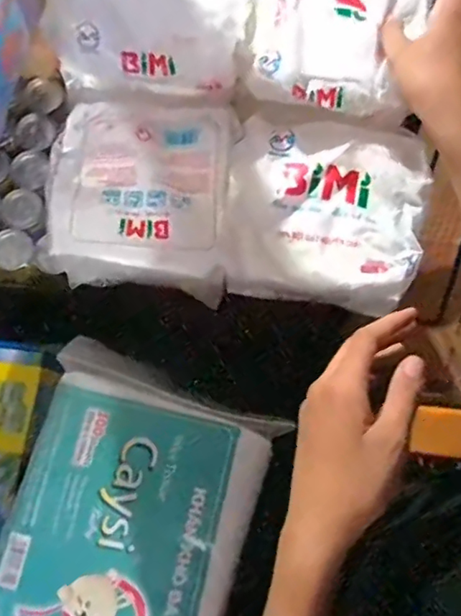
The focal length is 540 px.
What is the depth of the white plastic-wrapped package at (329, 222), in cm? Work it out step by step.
Endpoints: (226, 190), (423, 223)
Physical size ≈ 19.8 cm
Size in pixels = √((423 - 226)² + (223 - 190)²) = 200 px
Distance from the camera = focal length · physical size / size in pixels = 540 · 19.8 / 200 = 53.5 cm
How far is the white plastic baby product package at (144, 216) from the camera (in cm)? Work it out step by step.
Endpoints: (207, 103), (207, 305)
Physical size ≈ 20.3 cm
Size in pixels = 305 - 103 = 202 px
Distance from the camera = focal length · physical size / size in pixels = 540 · 20.3 / 202 = 54.3 cm
